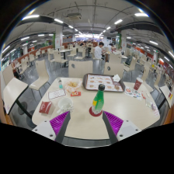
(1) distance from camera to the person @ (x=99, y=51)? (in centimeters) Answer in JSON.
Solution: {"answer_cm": 228.3}
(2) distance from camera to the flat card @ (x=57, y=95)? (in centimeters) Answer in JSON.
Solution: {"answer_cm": 53.3}
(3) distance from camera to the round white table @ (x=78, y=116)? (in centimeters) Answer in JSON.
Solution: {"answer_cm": 39.6}
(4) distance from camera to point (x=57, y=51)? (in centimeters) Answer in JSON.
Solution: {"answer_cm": 194.9}
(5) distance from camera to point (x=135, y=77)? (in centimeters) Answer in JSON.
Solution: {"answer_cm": 249.6}
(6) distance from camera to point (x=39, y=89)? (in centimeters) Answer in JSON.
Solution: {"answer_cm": 105.7}
